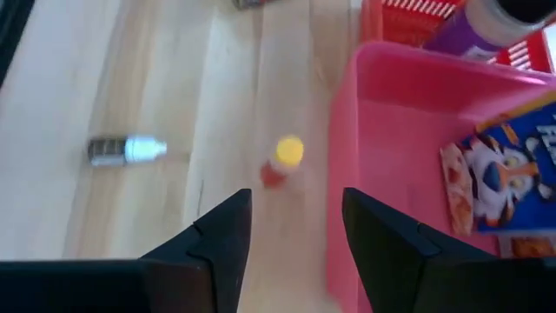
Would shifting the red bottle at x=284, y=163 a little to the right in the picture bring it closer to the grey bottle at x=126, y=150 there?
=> no
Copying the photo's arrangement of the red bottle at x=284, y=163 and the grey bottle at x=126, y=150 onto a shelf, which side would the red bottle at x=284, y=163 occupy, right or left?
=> right
